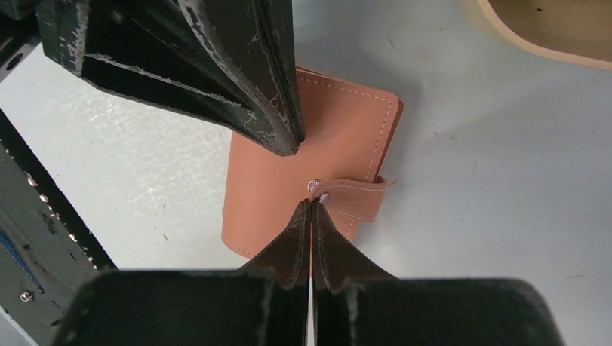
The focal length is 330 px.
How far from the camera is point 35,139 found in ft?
0.675

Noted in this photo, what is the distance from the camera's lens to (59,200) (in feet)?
0.738

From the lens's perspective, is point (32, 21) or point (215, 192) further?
point (215, 192)

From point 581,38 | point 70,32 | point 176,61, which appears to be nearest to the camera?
point 70,32

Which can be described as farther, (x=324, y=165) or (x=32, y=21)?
(x=324, y=165)

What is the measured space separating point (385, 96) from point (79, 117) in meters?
0.176

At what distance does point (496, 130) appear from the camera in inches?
5.99

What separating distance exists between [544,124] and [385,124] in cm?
7.7

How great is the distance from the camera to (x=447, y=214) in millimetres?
175

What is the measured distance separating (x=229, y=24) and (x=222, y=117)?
2.39 inches

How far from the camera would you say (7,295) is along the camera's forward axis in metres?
0.274

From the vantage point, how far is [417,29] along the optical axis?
0.462 feet

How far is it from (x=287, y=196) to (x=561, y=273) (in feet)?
0.522

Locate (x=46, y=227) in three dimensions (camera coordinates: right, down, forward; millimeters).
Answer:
(-186, 39, 235)

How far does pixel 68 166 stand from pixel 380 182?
196 millimetres

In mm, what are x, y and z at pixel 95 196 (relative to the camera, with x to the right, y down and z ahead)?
(-139, 15, 217)

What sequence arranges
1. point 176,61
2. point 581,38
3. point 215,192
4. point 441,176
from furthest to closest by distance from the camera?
point 215,192 → point 441,176 → point 581,38 → point 176,61

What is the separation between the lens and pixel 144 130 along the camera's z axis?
188 millimetres

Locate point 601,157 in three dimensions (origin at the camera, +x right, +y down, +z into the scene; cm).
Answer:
(14.0, -0.7, 14.8)

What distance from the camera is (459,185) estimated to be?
167 mm

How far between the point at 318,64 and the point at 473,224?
11.9cm

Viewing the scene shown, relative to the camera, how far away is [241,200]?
172 millimetres
